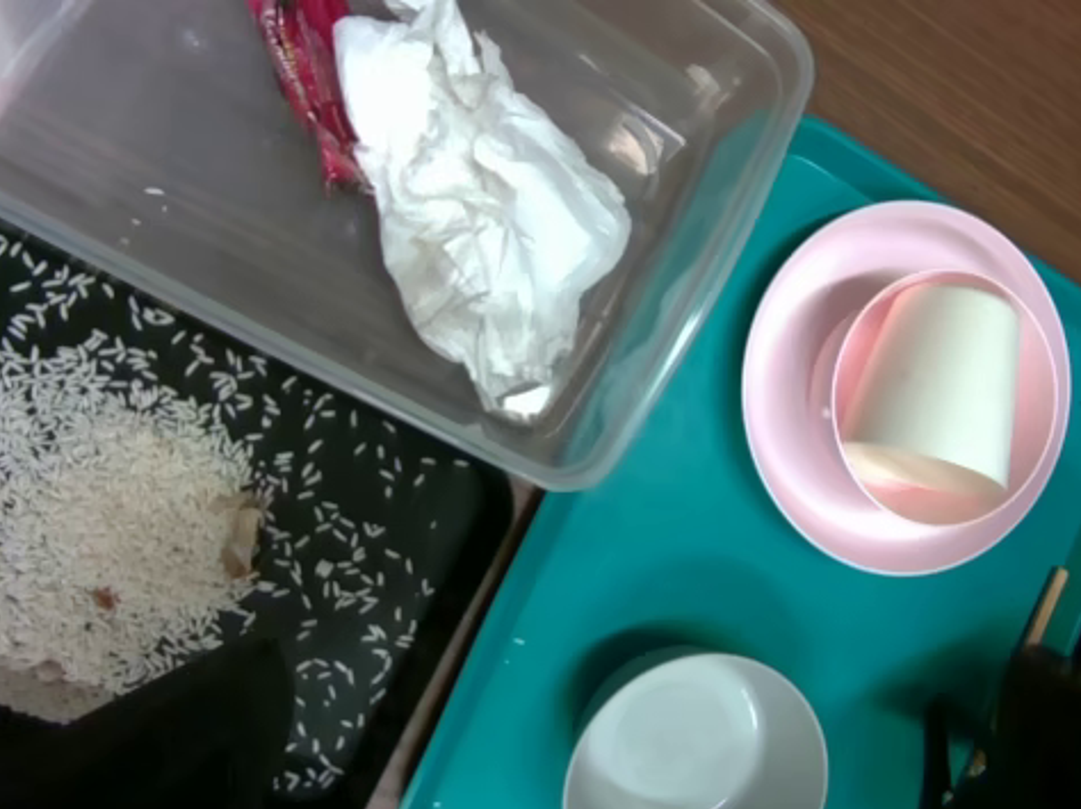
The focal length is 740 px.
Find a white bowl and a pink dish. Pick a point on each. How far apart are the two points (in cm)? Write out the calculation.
White bowl: at (699, 748), depth ≈ 36.7 cm
Pink dish: at (897, 240), depth ≈ 37.8 cm
Offset in the image plane ≈ 27.5 cm
Depth offset = 37.8 − 36.7 = 1.1 cm
Straight-line distance = √(offset in the image plane² + depth offset²) = √(27.5² + 1.1²) = 27.5 cm
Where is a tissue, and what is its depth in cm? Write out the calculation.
Pixel: (505, 219)
Edge pixels: (335, 47), (576, 329)
Apparent span = √((576 − 335)² + (329 − 47)²) = 371 px
Physical span ≈ 14.1 cm
Depth = focal length × physical span ÷ apparent span = 740 × 14.1 ÷ 371 = 28.1 cm
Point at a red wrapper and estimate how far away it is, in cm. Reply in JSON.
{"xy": [297, 60], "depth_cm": 27.6}
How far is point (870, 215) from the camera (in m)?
0.365
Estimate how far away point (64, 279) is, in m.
0.293
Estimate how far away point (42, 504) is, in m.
0.295
